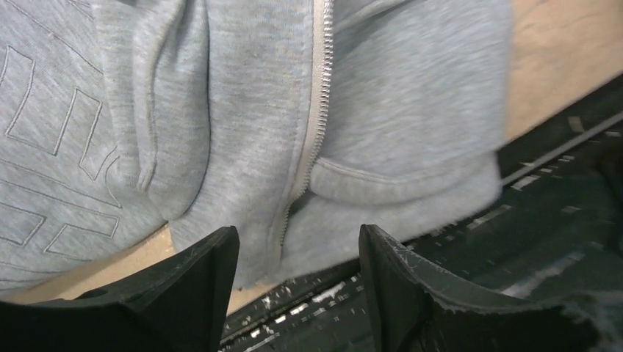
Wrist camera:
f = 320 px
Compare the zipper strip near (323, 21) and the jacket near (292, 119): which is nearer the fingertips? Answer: Between the zipper strip near (323, 21) and the jacket near (292, 119), my fingertips are closest to the jacket.
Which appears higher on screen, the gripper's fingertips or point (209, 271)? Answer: In the image, the gripper's fingertips appear higher than point (209, 271).
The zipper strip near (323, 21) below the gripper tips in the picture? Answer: No.
